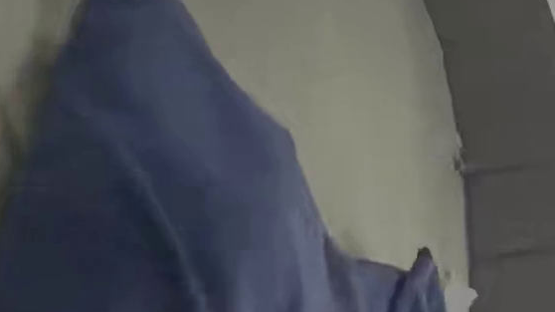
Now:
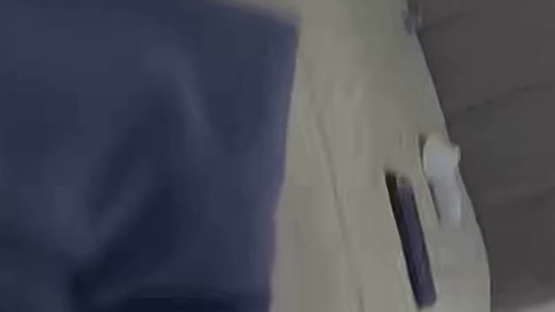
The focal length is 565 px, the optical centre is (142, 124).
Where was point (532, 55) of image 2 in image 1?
out of view
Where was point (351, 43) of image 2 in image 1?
[415, 178]
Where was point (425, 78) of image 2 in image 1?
[459, 217]
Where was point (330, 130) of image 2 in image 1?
[392, 254]
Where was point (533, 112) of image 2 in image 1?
[546, 271]
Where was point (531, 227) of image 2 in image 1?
out of view
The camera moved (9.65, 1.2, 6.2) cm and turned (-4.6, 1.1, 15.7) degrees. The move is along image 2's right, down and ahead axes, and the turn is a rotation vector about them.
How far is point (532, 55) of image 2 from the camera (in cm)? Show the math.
Same point in image 1: out of view, so can't triangulate
Depth ≈ 76.5 cm
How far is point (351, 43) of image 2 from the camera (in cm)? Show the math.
Same point in image 1: (415, 178)
Lens distortion: too large to triangulate
Depth ≈ 61.8 cm
